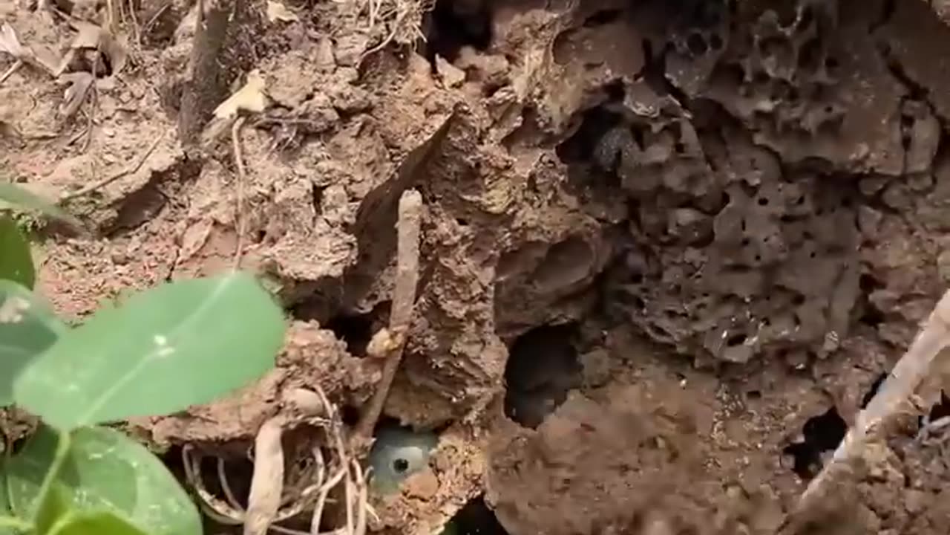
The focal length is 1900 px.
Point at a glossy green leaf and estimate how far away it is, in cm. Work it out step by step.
Pixel: (156, 353)
Opposite edges: (15, 401), (281, 311)
Span in the image = √((281 - 15)² + (401 - 311)²) = 281 px
Physical span ≈ 9.8 cm
Distance from the camera = focal length × physical span / span in the image = 1900 × 9.8 / 281 = 66.3 cm
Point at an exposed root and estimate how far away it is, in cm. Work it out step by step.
Pixel: (400, 307)
Opposite edges: (355, 449), (417, 192)
Span in the image = √((417 - 355)² + (449 - 192)²) = 264 px
Physical span ≈ 11.8 cm
Distance from the camera = focal length × physical span / span in the image = 1900 × 11.8 / 264 = 84.9 cm
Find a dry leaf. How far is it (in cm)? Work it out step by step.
Pixel: (100, 44)
Opposite edges: (73, 27), (125, 61)
Span in the image = √((125 - 73)² + (61 - 27)²) = 62 px
Physical span ≈ 3.0 cm
Distance from the camera = focal length × physical span / span in the image = 1900 × 3.0 / 62 = 91.9 cm
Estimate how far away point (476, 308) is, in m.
0.925
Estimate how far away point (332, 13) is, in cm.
87.8
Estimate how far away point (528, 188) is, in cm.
95.0
